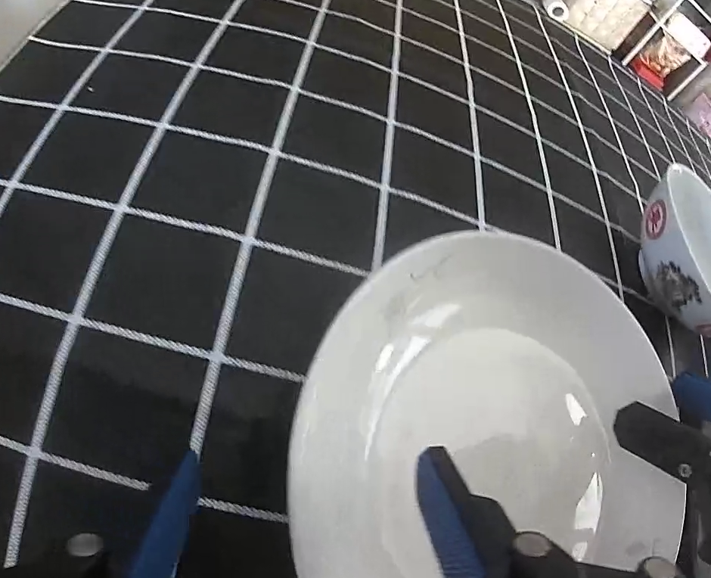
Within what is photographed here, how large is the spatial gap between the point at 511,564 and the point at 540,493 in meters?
0.097

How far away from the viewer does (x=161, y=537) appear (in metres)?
0.077

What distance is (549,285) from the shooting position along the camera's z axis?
17.3cm

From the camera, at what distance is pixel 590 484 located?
164 mm

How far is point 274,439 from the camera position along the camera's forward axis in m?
0.139

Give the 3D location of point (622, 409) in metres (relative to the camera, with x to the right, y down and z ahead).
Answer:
(0.105, 0.044, 0.154)

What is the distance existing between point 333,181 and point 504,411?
11.5cm

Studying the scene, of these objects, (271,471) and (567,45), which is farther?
(567,45)

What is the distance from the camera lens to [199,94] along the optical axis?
0.192 meters

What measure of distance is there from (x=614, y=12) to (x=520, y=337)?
181.7 centimetres

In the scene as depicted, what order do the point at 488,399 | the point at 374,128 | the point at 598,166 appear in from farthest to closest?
the point at 598,166 > the point at 374,128 > the point at 488,399

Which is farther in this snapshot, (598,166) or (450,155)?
(598,166)

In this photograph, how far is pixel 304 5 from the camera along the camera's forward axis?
25.4cm

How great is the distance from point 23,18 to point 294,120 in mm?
1067

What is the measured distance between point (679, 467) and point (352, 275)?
0.141 metres

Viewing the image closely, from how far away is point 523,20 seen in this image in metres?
0.373

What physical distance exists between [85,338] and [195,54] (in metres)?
0.154

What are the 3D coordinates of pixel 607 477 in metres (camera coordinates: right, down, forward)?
(0.112, 0.078, 0.167)

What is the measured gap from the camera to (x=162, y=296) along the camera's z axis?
0.146 metres

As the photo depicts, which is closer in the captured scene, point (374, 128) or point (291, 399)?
point (291, 399)

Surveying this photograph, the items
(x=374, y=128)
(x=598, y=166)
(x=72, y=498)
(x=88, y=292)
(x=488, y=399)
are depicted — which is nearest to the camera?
(x=72, y=498)

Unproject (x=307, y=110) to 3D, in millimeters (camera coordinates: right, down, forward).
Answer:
(-21, -85, 208)

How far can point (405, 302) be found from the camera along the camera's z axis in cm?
14.8
